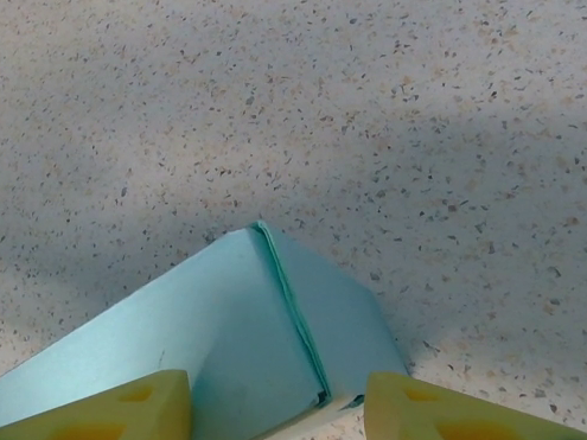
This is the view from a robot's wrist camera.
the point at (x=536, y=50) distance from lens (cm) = 19.0
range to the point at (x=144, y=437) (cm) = 6.5
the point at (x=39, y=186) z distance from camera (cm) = 27.8
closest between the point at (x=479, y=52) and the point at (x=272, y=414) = point at (x=272, y=414)
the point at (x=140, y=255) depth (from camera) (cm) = 23.6
